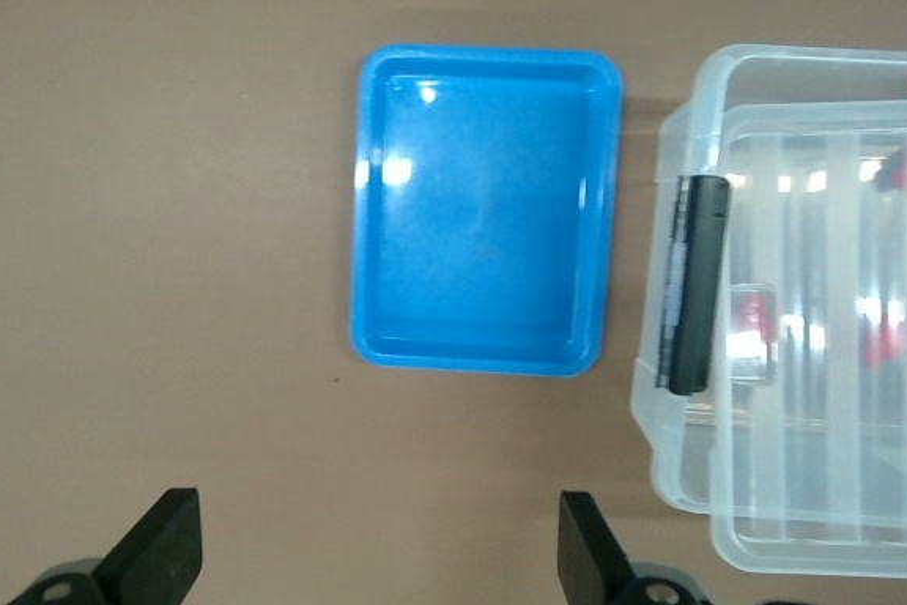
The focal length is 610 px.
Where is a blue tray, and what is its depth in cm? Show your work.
Location: (484, 175)
Edge pixels: (474, 369), (492, 50)
Apparent span = sqrt((492 - 474)^2 + (369 - 50)^2) = 320 px
Actual span ≈ 32.8 cm
Depth = focal length * actual span / apparent span = 610 * 32.8 / 320 = 62.5 cm
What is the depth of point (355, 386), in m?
0.691
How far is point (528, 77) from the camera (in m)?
0.633
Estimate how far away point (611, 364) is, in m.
0.675
